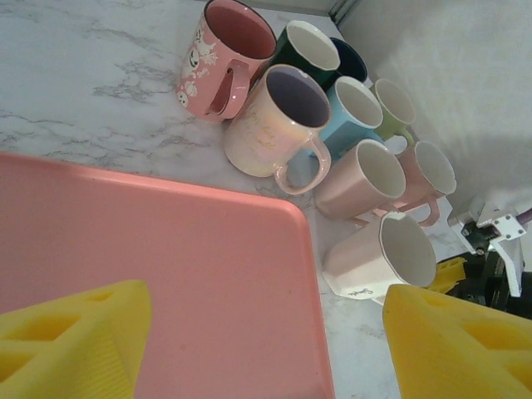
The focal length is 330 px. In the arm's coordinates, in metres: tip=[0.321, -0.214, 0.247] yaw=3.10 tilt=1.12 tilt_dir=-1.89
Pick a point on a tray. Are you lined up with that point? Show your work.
Tray: at (166, 248)
Going straight down, the gripper lands at: (133, 355)
Error right in the image ≈ 0.012 m
Error up in the image ≈ 0.098 m
Image right, in the arm's axes = (cos(yaw), sin(yaw)) = (cos(3.10), sin(3.10)) = (-0.999, 0.042)
Image up, in the arm's axes = (-sin(yaw), cos(yaw)) = (-0.042, -0.999)
Move = error right × image right + error up × image up = 0.012 × (-0.999, 0.042) + 0.098 × (-0.042, -0.999) = (-0.016, -0.097) m
Target = tip + move = (0.321, -0.214) + (-0.016, -0.097) = (0.305, -0.311) m
Distance to move = √((-0.016)² + (-0.097)²) = 0.098 m
Lined up (within 0.02 m)? 0.098 ≥ 0.02, so no
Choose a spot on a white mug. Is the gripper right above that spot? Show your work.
White mug: at (379, 263)
Going straight down, the gripper lands at: (133, 355)
Error right in the image ≈ 0.201 m
Error up in the image ≈ 0.087 m
Image right, in the arm's axes = (cos(yaw), sin(yaw)) = (cos(3.10), sin(3.10)) = (-0.999, 0.042)
Image up, in the arm's axes = (-sin(yaw), cos(yaw)) = (-0.042, -0.999)
Move = error right × image right + error up × image up = 0.201 × (-0.999, 0.042) + 0.087 × (-0.042, -0.999) = (-0.204, -0.078) m
Target = tip + move = (0.321, -0.214) + (-0.204, -0.078) = (0.117, -0.292) m
Distance to move = √((-0.204)² + (-0.078)²) = 0.218 m
Lined up (within 0.02 m)? 0.218 ≥ 0.02, so no
